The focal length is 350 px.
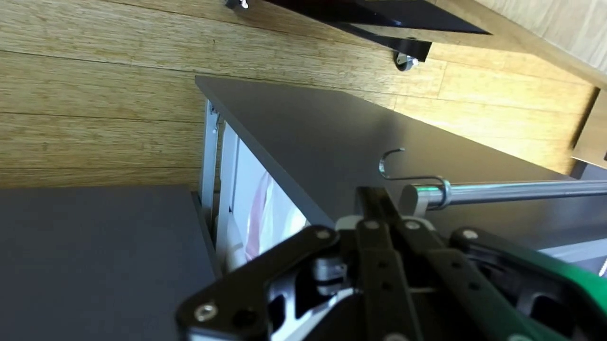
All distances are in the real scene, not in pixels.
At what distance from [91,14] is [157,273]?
0.589 m

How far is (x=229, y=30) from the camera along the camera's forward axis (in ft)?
2.938

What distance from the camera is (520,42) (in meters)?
0.400

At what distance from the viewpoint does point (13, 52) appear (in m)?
0.740

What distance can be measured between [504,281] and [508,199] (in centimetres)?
17.9

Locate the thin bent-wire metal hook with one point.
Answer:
(418,178)

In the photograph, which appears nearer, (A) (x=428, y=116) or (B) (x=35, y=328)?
(B) (x=35, y=328)

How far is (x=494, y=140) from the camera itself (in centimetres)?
144.9

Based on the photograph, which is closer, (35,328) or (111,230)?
(35,328)

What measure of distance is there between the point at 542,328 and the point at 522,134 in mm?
1692

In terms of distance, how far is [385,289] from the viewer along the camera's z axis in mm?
87

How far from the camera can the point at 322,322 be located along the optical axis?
0.281ft

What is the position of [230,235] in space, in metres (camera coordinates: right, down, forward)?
(-0.159, 0.136, 0.736)

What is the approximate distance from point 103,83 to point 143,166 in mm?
238

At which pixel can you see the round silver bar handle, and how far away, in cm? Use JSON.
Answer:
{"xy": [521, 191], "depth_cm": 27.0}

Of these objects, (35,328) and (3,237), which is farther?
(3,237)

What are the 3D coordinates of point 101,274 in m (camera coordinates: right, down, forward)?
(-0.340, 0.172, 0.581)

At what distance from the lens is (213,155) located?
83.5cm

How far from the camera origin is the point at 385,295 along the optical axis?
84 millimetres
